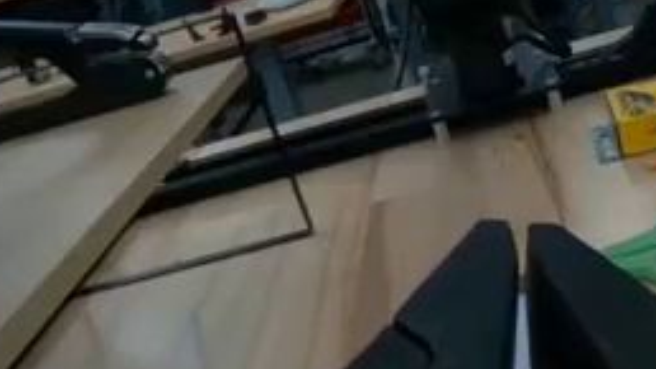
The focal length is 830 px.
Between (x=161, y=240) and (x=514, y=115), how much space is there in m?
0.343

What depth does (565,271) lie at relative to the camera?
8.7 cm

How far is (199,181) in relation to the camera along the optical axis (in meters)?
0.846

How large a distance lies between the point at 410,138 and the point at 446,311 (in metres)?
0.726

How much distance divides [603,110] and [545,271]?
65.5 centimetres

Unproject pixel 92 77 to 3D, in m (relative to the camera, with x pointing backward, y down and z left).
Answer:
(-0.562, -0.071, 0.150)

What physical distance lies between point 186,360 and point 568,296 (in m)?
0.499

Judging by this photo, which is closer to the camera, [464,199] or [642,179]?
[642,179]

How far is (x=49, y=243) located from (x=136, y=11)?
349.2 centimetres

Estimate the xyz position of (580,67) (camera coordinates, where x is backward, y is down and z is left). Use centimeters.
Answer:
(-75.2, -11.1, -24.0)

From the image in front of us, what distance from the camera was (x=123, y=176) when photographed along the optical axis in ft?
1.387

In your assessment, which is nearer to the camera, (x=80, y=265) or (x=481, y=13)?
(x=80, y=265)

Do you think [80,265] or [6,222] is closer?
[80,265]

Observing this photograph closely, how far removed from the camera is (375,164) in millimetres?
776

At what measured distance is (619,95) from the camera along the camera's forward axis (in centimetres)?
65.2

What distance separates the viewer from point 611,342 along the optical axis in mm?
70

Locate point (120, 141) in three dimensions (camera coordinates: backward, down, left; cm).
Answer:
(-49.3, -2.6, 11.6)

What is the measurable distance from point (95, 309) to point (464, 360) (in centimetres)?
64.7

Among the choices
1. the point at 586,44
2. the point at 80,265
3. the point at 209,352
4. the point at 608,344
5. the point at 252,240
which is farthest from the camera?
the point at 586,44

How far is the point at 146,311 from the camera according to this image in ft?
2.125

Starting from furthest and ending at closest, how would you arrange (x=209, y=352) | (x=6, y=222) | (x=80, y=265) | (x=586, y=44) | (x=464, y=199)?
(x=586, y=44), (x=464, y=199), (x=209, y=352), (x=6, y=222), (x=80, y=265)

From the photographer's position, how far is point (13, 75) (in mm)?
615

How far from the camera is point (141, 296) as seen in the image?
0.677 meters
